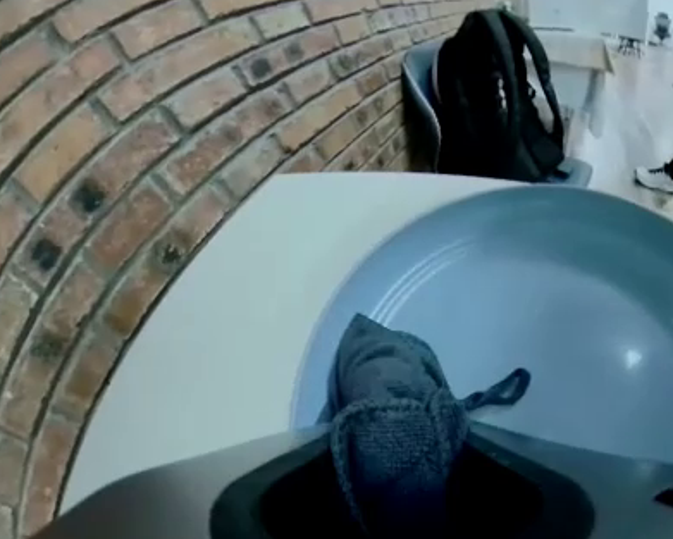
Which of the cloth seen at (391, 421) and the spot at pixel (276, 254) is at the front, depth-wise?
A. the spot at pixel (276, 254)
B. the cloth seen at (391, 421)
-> B. the cloth seen at (391, 421)
